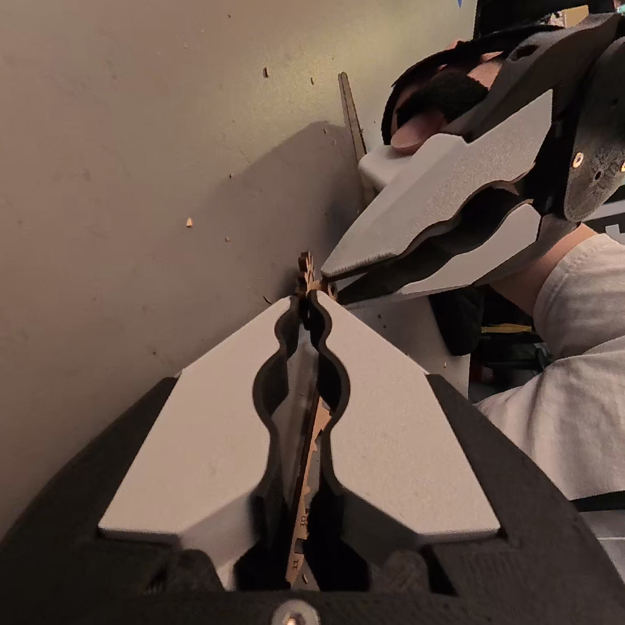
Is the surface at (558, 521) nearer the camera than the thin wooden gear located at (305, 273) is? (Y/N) Y
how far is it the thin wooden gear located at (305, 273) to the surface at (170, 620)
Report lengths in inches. 4.5
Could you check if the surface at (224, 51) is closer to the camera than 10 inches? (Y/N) Y
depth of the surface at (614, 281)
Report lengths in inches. 14.7
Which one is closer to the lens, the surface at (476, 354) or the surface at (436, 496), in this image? surface at (436, 496)
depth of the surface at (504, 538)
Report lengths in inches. 2.4
